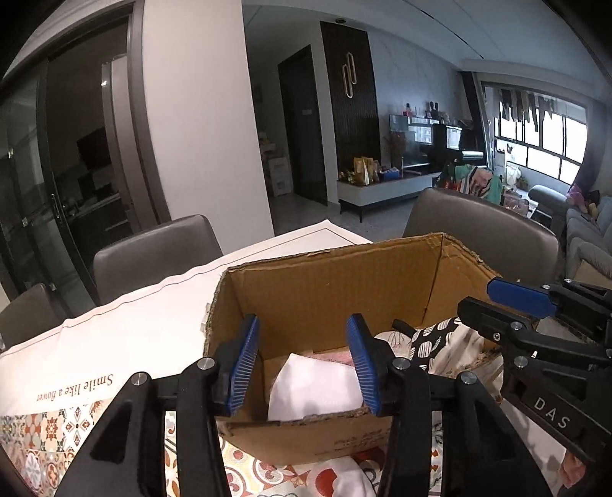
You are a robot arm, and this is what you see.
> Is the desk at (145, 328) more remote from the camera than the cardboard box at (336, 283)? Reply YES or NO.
YES
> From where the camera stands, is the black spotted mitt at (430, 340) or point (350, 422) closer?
I'd say point (350, 422).
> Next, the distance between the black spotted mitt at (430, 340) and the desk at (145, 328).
44.4 centimetres or so.
